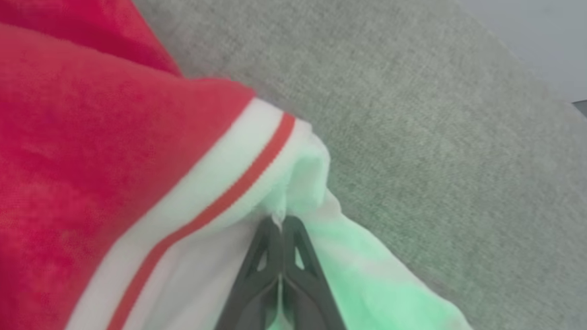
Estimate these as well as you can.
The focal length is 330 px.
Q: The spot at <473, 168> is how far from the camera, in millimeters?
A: 126 millimetres
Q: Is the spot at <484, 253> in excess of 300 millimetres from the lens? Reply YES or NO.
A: NO
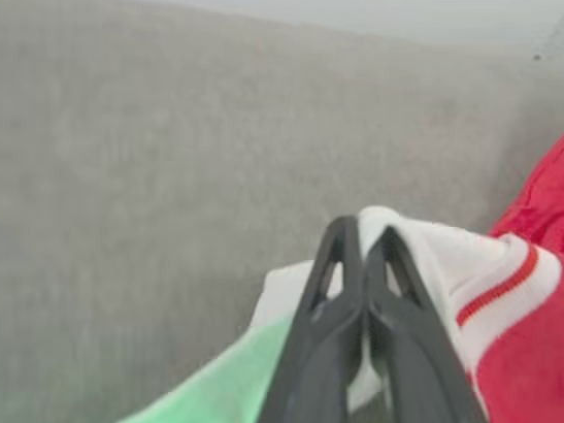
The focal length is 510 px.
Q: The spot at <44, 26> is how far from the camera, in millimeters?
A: 267 millimetres
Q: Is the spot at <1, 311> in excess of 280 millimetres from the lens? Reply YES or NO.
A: NO
